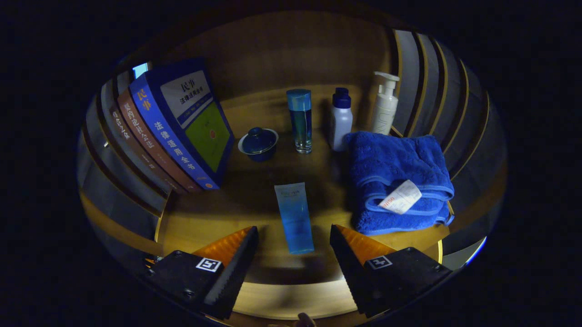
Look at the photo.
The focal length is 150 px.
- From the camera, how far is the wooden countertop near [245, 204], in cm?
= 22.4
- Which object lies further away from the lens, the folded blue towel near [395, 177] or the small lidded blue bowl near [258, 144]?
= small lidded blue bowl
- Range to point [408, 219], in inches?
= 5.0
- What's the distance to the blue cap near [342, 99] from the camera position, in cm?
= 19.5
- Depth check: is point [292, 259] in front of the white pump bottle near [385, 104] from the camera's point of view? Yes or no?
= yes
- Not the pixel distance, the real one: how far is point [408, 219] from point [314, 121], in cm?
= 29.7
